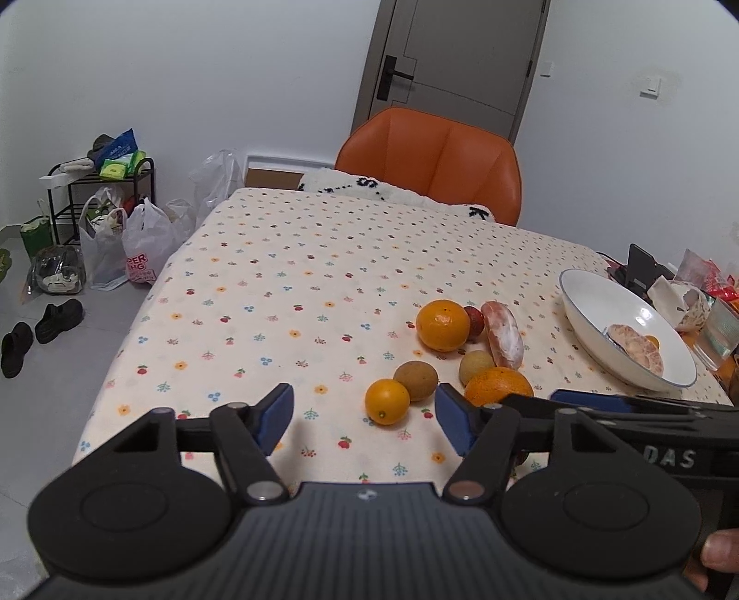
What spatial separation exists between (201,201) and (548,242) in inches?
56.39

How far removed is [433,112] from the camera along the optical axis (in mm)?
1532

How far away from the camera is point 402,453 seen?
177mm

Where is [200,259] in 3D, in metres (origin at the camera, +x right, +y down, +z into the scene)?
(-0.156, -0.045, 0.293)

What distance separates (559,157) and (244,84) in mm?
1534

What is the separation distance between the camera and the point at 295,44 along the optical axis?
1244 mm

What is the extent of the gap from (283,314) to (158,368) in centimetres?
10.2

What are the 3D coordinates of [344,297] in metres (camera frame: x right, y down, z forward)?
(-0.019, -0.010, 0.290)

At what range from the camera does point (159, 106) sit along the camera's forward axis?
4.202 feet

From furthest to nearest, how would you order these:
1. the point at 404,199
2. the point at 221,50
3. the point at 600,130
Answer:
1. the point at 221,50
2. the point at 600,130
3. the point at 404,199

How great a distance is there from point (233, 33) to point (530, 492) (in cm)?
185.5

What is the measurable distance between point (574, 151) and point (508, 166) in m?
0.80

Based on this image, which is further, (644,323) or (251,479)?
(644,323)

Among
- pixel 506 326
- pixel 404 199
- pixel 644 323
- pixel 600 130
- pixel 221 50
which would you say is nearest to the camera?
pixel 506 326

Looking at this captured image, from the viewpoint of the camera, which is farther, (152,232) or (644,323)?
(152,232)

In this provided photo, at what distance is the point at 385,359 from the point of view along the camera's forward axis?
23.7cm

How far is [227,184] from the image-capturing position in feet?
4.54

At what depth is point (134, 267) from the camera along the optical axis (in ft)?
3.99

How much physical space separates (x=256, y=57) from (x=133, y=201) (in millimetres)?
910

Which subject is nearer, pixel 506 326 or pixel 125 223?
pixel 506 326

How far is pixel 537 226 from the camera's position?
4.896ft

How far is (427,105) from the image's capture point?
1506 mm

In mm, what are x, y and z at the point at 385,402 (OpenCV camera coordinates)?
(10, 51, 182)
